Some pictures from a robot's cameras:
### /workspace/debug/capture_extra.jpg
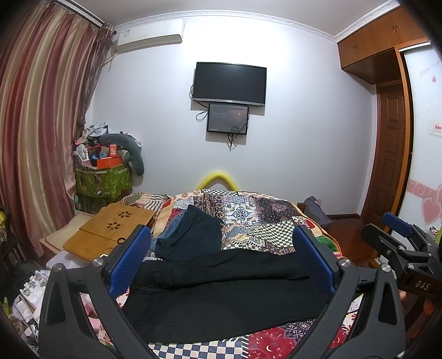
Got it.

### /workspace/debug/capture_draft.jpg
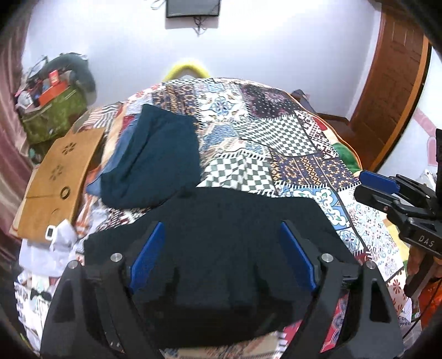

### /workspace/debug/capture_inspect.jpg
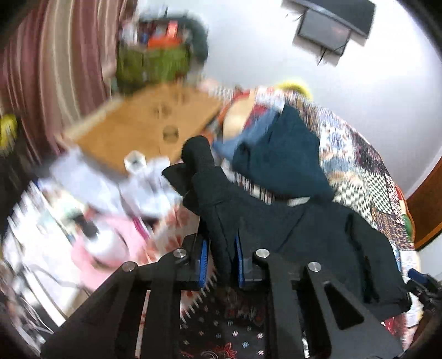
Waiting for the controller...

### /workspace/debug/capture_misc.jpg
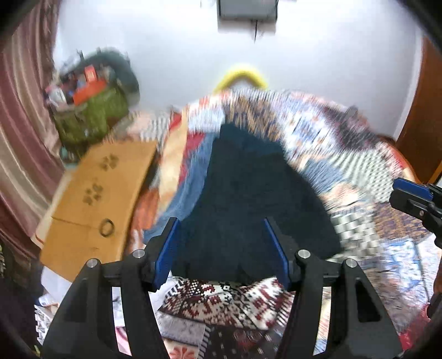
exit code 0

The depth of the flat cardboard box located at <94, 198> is 1.3ft.
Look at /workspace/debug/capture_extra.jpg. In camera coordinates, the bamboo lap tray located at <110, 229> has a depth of 2.3ft.
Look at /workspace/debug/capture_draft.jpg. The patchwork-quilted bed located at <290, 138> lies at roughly 1.7ft from the camera.
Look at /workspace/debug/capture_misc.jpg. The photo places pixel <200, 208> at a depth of 1.0ft.
